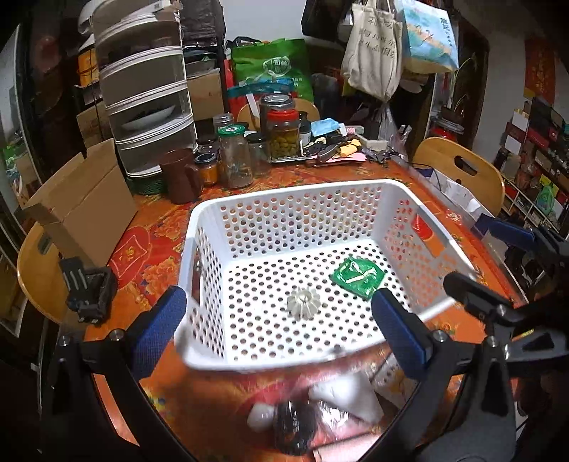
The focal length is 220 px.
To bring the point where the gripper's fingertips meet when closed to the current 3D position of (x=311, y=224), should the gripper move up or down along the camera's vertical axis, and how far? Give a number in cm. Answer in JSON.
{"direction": "up", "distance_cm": 3.5}

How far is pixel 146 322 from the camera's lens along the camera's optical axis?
0.08 meters

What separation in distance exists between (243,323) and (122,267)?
27.9 cm

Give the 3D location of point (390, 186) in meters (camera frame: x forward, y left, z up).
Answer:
(0.304, -0.172, 0.058)

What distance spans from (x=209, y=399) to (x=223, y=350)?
0.07 m

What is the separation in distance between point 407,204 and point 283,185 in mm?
317

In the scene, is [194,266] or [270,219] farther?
[270,219]

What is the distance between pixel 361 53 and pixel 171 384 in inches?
41.43

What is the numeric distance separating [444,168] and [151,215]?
96.1 cm

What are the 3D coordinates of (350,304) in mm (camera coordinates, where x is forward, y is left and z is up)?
(282, -101, -113)

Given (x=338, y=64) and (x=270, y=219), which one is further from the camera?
(x=338, y=64)

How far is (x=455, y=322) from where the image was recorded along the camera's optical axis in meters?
0.24

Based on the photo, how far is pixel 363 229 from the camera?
35.6 cm

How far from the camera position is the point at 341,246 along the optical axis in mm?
363

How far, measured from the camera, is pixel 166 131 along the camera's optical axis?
0.45m

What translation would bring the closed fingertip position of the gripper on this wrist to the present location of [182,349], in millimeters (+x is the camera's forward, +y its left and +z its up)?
(7, 74, -63)

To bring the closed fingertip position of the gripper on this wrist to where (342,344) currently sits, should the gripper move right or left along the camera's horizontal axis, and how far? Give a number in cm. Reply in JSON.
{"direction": "right", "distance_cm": 8.1}

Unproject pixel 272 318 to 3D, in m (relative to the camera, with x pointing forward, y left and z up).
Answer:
(0.273, 0.009, -0.126)

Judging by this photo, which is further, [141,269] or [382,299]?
[141,269]

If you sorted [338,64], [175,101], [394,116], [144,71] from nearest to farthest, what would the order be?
[144,71]
[175,101]
[394,116]
[338,64]

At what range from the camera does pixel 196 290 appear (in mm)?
204

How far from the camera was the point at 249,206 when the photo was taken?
0.30 metres

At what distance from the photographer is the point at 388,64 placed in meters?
0.57

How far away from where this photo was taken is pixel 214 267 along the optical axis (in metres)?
0.30

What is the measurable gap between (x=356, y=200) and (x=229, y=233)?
0.658ft

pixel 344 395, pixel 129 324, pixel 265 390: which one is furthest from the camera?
pixel 129 324

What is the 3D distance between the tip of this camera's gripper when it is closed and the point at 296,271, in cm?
20.4
